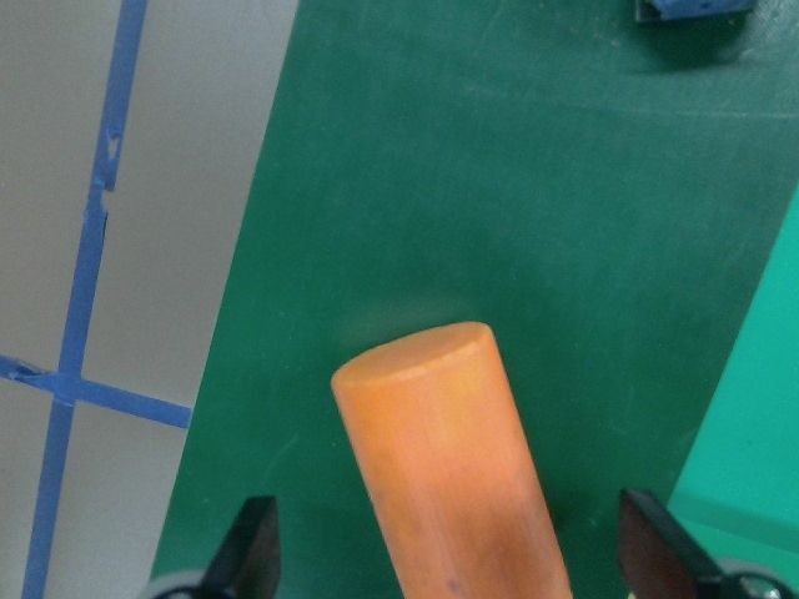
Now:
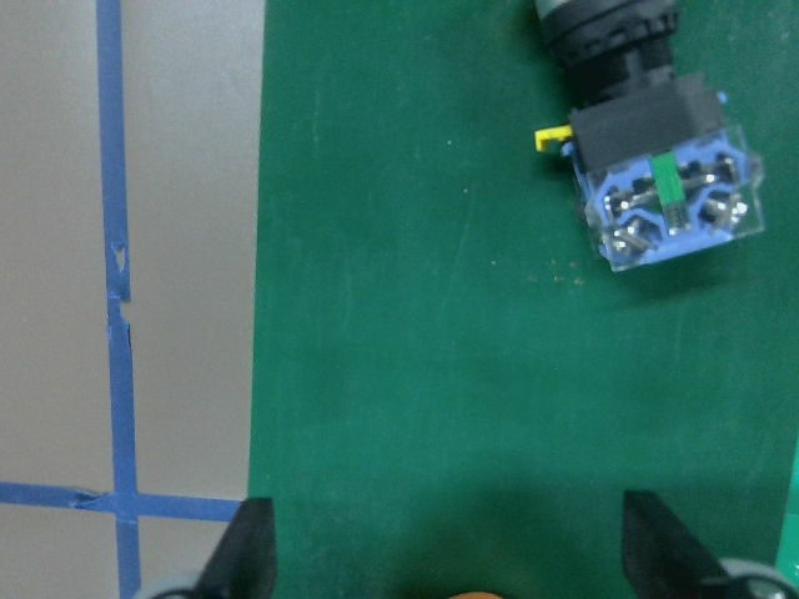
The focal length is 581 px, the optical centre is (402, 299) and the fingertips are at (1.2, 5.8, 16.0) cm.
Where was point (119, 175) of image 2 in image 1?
[128, 66]
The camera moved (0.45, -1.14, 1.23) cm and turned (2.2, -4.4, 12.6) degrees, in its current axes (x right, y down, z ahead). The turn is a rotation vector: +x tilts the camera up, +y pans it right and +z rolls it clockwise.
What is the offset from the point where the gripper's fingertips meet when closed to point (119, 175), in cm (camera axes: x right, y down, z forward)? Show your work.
Match in image 1: (128, 66)
Lens distortion: small
With the camera's turn undone = (128, 66) rotated by (-2.2, 4.4, -12.6) degrees = (144, 156)
Disparity in x = 144 - 119 = 25 px
Pixels from centre = 144 - 402 = -258 px
Depth = (focal length * move right - pixels from centre * move ahead) / disparity = (581 * 0.45 - (-258) * 1.23) / 25 = (261.45 - (-317.34)) / 25 = 578.79 / 25 = 23.2 cm
Right of the camera = (x - centre x) * depth / focal length = (119 - 402) * 23.2 / 581 = -11.3 cm
Down from the camera = (y - centre y) * depth / focal length = (175 - 299) * 23.2 / 581 = -5.0 cm
From the fingertips = (right, down, depth) - fingertips = (-11.3, -5.0, 23.2) - (1.2, 5.8, 16.0) = (-12.5, -10.8, 7.2) cm
If I closed now, would that point be between the fingertips? no
